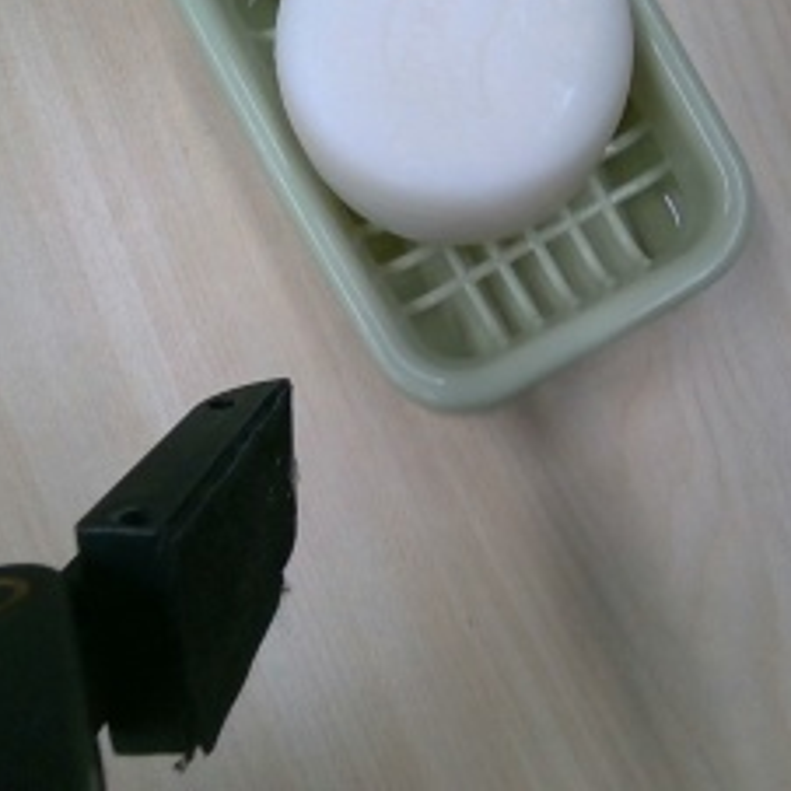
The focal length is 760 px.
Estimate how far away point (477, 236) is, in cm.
14.1
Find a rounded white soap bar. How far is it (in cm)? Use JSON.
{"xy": [453, 50], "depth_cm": 13.0}
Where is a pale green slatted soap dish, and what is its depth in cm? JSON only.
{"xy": [477, 313], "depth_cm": 16.6}
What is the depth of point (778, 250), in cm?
18.4
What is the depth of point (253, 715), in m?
0.18
